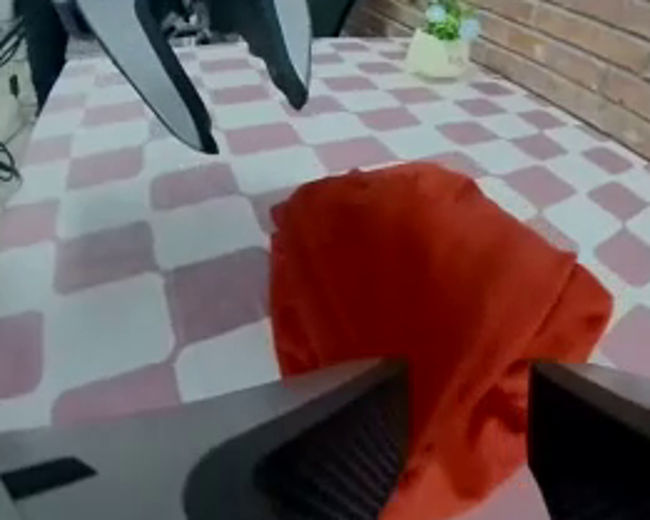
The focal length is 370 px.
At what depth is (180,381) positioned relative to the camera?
0.803ft

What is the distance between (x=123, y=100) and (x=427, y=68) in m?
0.50

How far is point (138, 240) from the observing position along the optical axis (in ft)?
1.08

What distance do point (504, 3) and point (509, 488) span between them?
0.80 meters

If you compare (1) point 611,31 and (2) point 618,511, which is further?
(1) point 611,31

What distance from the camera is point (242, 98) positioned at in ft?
1.73

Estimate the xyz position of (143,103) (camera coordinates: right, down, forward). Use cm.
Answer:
(-26.5, -20.3, 51.2)

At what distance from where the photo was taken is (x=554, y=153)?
1.447 feet

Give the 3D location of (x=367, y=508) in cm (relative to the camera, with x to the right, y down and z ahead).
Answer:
(0.7, 7.0, 10.2)

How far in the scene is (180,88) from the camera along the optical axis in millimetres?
164

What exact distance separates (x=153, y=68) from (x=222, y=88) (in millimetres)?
436

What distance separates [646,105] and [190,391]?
2.176 feet

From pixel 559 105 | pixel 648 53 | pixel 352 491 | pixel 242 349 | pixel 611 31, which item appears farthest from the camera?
pixel 559 105

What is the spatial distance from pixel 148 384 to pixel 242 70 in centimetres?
53.0

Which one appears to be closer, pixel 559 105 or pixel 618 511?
pixel 618 511

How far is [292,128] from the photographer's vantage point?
46.8cm

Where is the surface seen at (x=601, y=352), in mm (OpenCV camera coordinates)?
(199, 81, 235)

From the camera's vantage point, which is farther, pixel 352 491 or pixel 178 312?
pixel 178 312

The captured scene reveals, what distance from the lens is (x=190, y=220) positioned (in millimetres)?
347

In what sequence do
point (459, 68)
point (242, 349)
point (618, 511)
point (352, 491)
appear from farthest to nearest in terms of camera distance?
point (459, 68)
point (242, 349)
point (352, 491)
point (618, 511)

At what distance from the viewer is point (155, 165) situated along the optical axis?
1.333ft

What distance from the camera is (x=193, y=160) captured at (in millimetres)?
413
